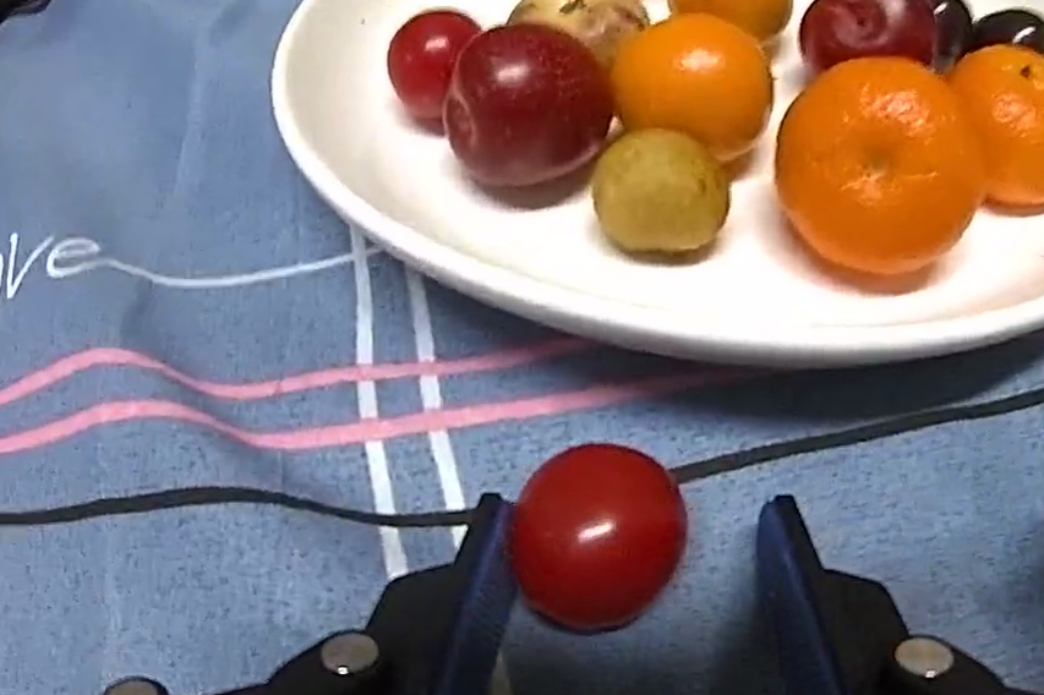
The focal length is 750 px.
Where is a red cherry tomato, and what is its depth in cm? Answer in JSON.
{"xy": [595, 537], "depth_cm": 10.8}
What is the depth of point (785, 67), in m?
0.222
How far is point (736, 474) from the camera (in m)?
0.136
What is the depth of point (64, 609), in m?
0.107
